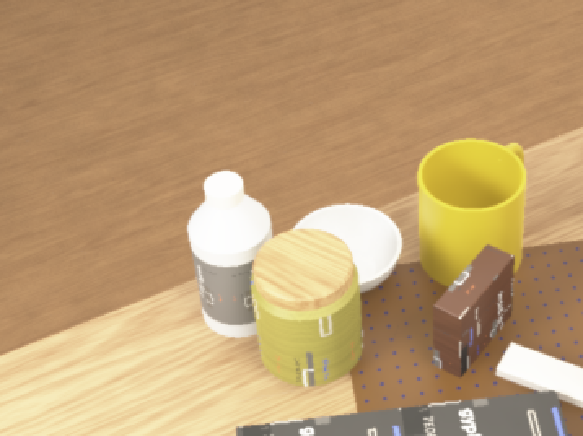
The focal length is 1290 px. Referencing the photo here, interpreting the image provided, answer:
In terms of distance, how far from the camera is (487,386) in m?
1.03

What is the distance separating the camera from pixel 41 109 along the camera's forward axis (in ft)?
9.40

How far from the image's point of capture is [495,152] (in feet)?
3.61

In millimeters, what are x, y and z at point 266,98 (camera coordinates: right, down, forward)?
(-55, -262, 2834)

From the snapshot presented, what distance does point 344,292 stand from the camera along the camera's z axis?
98.8cm

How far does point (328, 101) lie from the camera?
2.81 metres

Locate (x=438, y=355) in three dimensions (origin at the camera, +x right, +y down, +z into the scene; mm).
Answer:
(118, 110, 1036)

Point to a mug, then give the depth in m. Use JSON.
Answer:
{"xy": [471, 187], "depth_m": 1.139}

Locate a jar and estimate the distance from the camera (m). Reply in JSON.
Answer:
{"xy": [306, 306], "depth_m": 0.977}

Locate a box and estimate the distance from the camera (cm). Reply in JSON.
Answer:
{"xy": [473, 309], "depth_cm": 100.0}

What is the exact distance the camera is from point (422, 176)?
1088 millimetres

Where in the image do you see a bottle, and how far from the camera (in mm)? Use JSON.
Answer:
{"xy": [227, 252], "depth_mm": 1022}

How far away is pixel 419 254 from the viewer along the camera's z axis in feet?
3.73

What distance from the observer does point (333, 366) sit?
1027mm
